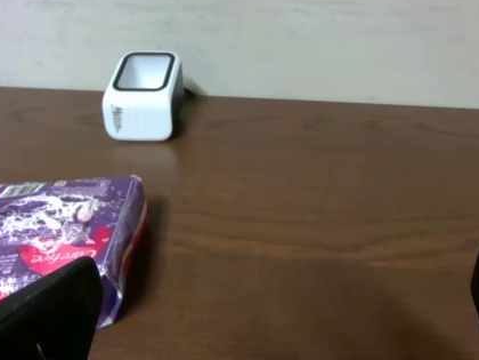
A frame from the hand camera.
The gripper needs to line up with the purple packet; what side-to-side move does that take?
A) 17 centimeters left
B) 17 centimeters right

A

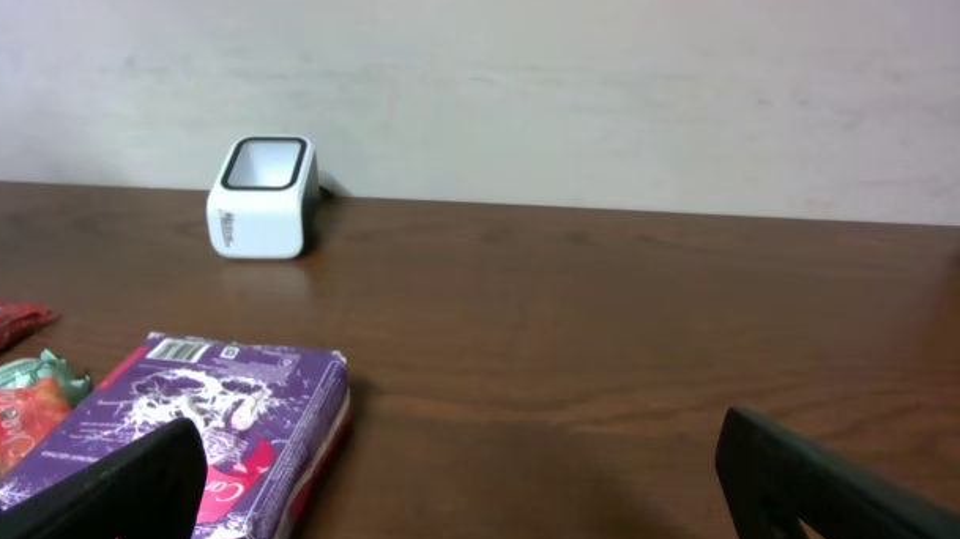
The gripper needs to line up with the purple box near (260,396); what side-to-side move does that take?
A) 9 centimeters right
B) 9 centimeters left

B

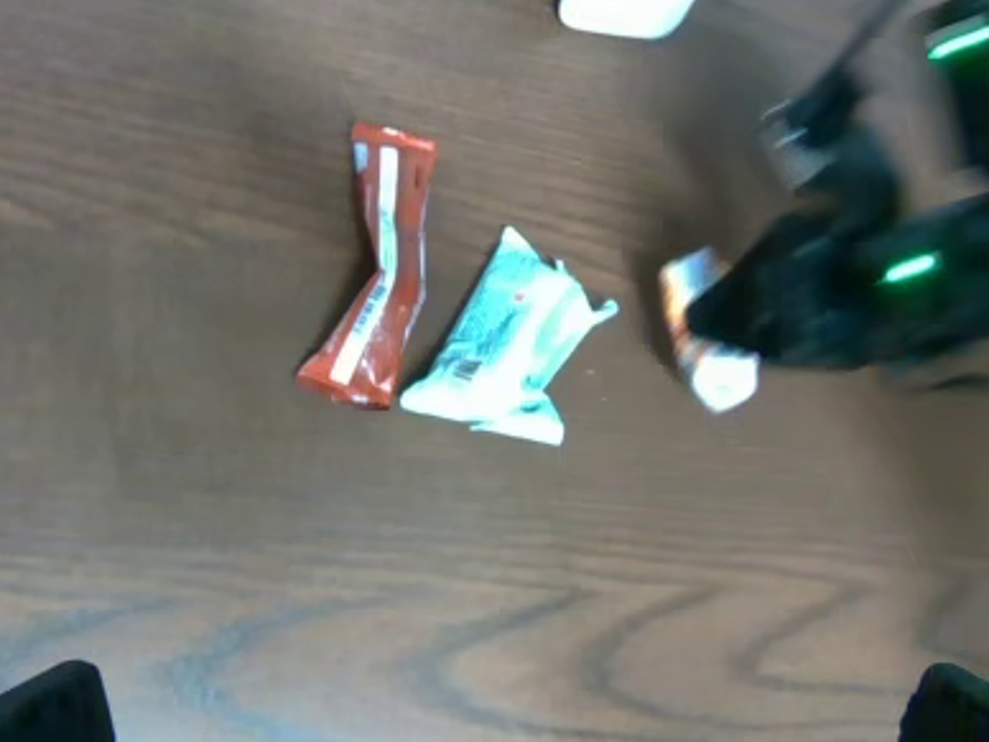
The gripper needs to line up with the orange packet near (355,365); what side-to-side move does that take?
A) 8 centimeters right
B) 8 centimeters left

B

